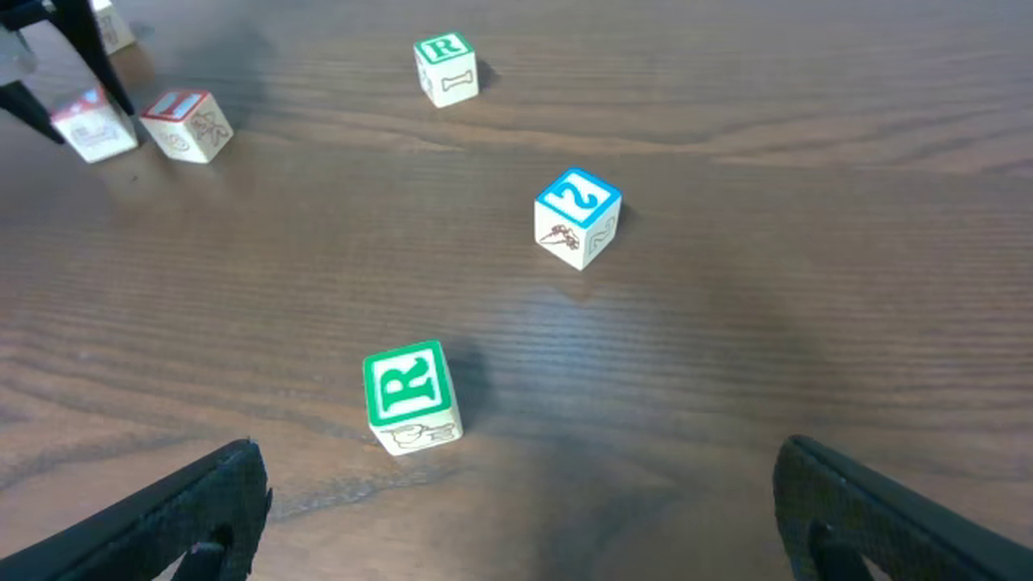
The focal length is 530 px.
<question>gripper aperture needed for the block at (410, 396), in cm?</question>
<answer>Measured across, the block at (410, 396) comes to 3.0 cm.</answer>
